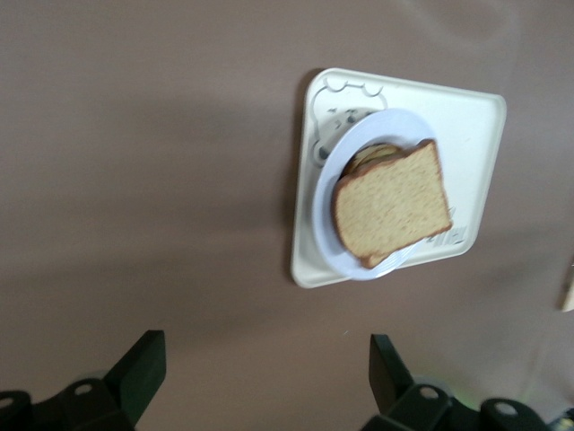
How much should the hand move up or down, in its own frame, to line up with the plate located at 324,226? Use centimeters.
up 3.2 cm

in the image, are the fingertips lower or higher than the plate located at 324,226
lower

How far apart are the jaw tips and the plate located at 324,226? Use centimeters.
25.5 cm

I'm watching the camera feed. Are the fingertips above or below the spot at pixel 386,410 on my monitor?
above

